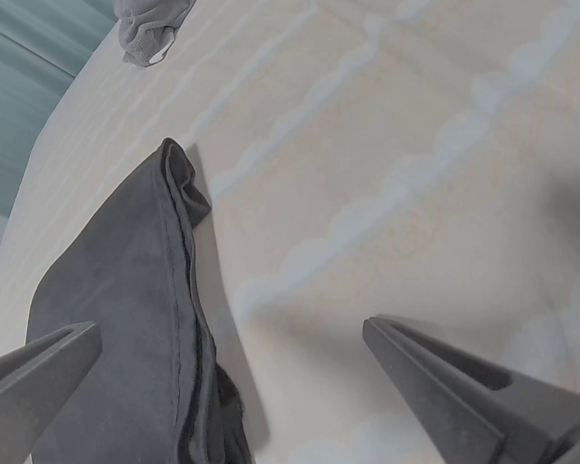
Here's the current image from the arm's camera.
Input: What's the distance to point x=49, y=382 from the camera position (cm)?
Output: 5.6
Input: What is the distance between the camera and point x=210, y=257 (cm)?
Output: 16.2
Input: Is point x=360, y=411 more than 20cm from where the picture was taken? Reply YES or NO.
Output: NO
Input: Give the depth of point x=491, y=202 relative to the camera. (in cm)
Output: 9.6
